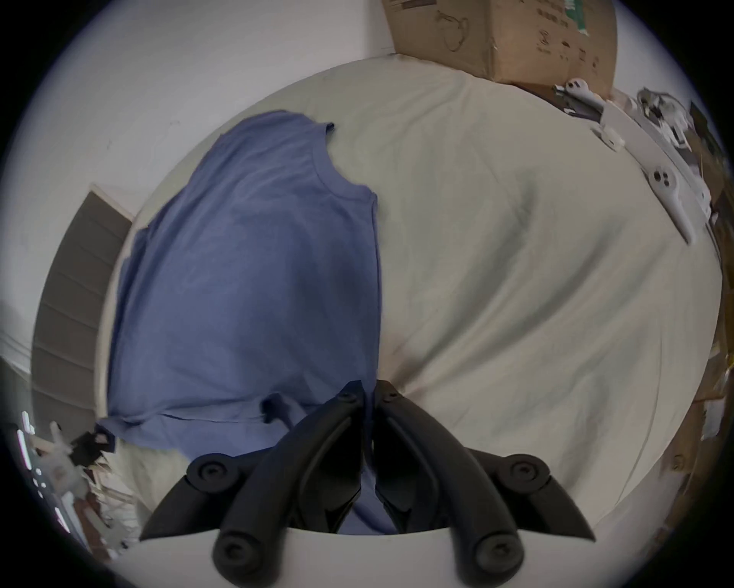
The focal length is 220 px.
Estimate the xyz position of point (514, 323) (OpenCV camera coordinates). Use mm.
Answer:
(85, 16, 106)

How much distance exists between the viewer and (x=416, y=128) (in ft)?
0.633

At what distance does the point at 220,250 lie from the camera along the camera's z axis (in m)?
0.194

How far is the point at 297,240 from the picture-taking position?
0.167 m

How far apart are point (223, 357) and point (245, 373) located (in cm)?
3.0

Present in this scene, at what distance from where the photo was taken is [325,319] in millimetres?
139

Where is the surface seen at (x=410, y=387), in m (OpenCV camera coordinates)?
(0.024, 0.050, 0.110)

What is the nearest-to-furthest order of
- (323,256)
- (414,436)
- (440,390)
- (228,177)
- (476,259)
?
(414,436) → (440,390) → (476,259) → (323,256) → (228,177)

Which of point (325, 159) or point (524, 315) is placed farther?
point (325, 159)

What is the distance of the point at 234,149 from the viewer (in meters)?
0.265

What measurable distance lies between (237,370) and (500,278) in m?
0.197

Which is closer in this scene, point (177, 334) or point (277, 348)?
point (277, 348)

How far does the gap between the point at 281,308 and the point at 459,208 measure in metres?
0.150

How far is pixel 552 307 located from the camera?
0.102 metres

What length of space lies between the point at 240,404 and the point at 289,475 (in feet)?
0.403

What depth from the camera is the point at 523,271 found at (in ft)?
0.375

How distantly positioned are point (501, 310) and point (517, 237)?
56 mm

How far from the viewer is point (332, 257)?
6.00 inches

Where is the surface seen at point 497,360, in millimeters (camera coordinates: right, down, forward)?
(72, 36, 102)

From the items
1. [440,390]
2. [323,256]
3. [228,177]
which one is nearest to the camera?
[440,390]

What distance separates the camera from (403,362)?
0.116 metres

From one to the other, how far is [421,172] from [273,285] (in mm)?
154

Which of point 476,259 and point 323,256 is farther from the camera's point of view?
point 323,256
